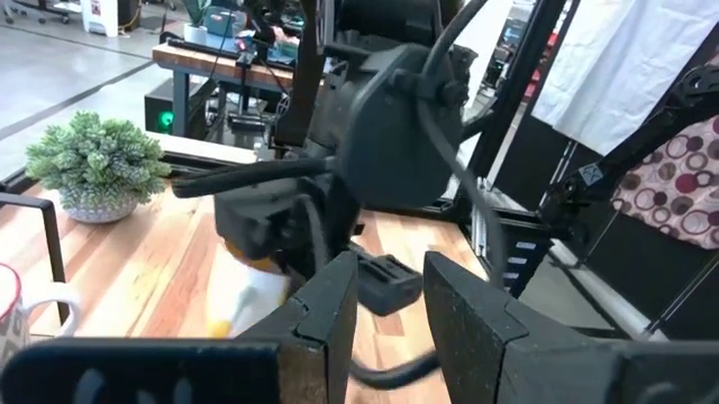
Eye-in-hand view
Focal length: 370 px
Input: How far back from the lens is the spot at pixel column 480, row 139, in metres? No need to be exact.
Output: About 0.69 metres
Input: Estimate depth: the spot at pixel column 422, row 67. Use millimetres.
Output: About 169 millimetres
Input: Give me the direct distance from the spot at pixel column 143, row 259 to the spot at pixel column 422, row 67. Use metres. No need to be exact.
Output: About 0.45 metres
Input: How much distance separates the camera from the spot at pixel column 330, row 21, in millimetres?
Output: About 207 millimetres
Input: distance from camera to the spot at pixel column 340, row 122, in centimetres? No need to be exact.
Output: About 18 centimetres
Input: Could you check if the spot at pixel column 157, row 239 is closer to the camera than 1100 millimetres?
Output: Yep
